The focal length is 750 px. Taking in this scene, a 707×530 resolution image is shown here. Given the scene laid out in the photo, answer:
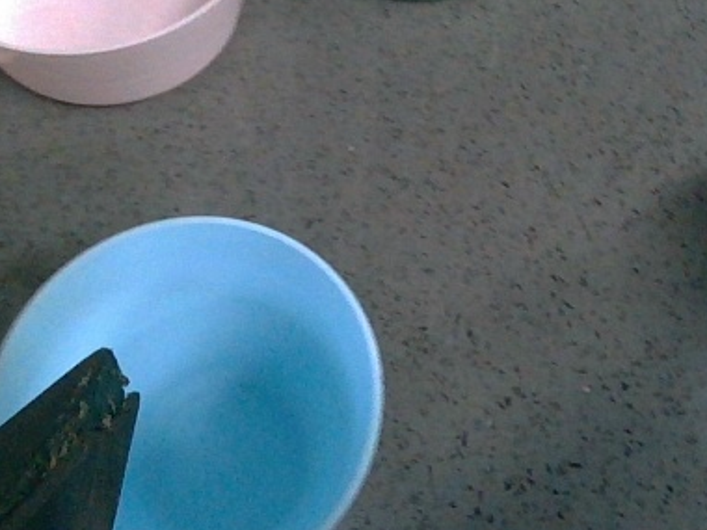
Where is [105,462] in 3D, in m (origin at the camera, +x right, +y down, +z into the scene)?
(-0.030, 0.024, 0.093)

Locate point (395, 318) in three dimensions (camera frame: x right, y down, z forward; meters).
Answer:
(0.014, 0.017, 0.246)

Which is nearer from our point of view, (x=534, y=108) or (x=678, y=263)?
(x=678, y=263)

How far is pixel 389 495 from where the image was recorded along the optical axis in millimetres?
224

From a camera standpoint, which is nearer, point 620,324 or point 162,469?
point 162,469

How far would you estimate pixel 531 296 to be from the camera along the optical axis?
0.252 m

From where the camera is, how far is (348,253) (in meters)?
0.255

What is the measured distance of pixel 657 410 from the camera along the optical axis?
9.36 inches

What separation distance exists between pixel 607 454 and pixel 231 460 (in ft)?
0.373

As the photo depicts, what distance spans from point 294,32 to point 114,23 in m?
0.071

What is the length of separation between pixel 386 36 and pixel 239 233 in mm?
160

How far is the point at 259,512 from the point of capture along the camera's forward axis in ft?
0.717

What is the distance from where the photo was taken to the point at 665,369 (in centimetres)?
24.3

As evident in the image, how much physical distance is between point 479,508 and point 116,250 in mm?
130

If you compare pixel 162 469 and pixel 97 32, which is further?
pixel 97 32

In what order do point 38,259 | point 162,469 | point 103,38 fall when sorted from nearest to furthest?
point 162,469 → point 38,259 → point 103,38

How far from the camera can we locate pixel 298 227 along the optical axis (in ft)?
0.846

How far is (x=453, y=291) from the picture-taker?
251 millimetres

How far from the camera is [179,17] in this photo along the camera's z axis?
11.34 inches

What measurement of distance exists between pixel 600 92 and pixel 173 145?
0.167 meters

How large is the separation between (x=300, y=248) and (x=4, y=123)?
162 mm

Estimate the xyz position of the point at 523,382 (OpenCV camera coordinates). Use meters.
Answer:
(0.054, 0.037, 0.240)

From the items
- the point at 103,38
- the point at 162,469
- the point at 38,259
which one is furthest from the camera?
the point at 103,38
